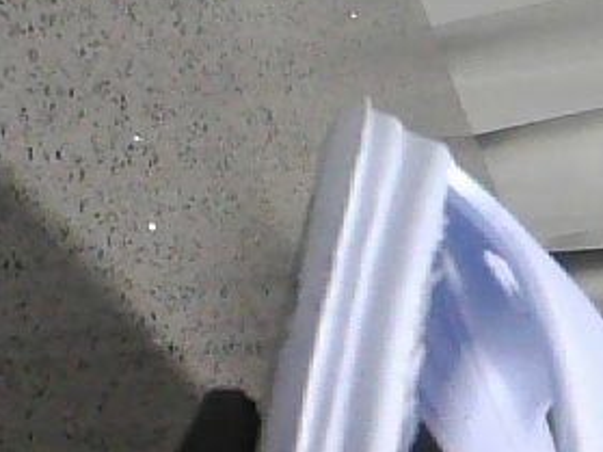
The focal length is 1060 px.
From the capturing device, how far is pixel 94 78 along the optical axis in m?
0.303

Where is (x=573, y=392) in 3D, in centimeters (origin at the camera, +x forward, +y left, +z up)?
(14.4, -3.6, -2.2)

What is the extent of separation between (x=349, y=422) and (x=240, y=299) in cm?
28.8

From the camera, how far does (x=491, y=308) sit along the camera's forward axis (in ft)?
0.532

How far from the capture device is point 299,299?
0.328ft

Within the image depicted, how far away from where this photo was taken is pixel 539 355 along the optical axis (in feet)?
0.526

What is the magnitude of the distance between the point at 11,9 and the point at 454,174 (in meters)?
0.160

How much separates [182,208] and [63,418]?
0.091 metres

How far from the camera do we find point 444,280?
165mm

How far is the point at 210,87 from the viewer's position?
0.371m

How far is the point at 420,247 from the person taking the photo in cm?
10.4

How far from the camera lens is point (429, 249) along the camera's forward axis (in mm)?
105

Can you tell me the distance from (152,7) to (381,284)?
256 millimetres

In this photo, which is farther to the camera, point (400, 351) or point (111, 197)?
point (111, 197)

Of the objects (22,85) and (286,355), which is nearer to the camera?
(286,355)

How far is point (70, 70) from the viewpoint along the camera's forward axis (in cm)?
29.2

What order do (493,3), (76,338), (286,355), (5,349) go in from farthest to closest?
1. (493,3)
2. (76,338)
3. (5,349)
4. (286,355)

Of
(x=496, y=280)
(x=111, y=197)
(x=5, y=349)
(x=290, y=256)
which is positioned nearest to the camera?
(x=496, y=280)

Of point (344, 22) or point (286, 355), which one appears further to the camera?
point (344, 22)

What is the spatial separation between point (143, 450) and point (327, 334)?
0.225 meters

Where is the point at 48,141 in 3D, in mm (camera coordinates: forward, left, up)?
(279, 66, 22)

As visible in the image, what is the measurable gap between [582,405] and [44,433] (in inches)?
6.36

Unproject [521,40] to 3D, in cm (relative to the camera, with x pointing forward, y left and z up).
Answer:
(73.0, -15.3, 12.9)
